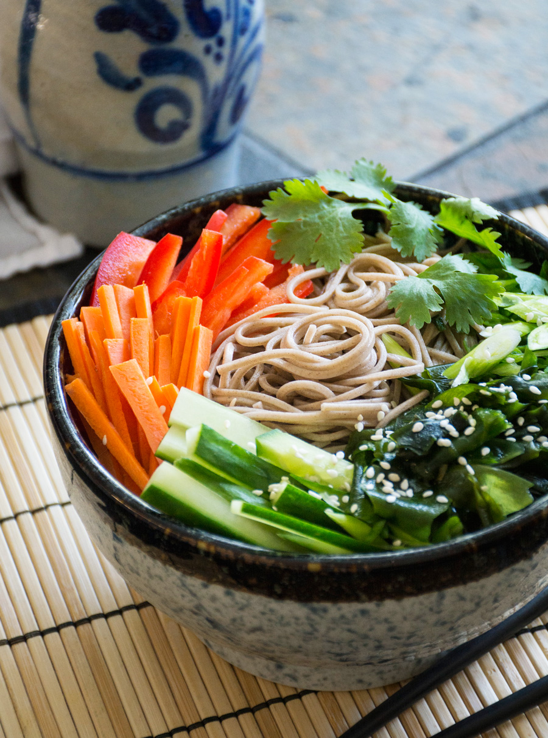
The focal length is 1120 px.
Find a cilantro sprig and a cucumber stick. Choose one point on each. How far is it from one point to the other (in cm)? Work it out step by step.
Cilantro sprig: at (446, 292), depth: about 33.5 cm
Cucumber stick: at (206, 509), depth: about 28.1 cm
Difference across the image: about 9.0 cm
Depth difference = 33.5 - 28.1 = 5.4 cm
Total distance = sqrt(difference across the image^2 + depth difference^2) = sqrt(9.0^2 + 5.4^2) = 10.5 cm
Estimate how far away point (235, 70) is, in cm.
46.3
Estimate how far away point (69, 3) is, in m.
0.425
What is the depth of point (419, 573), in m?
0.265
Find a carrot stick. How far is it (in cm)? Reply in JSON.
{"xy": [110, 390], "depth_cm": 31.6}
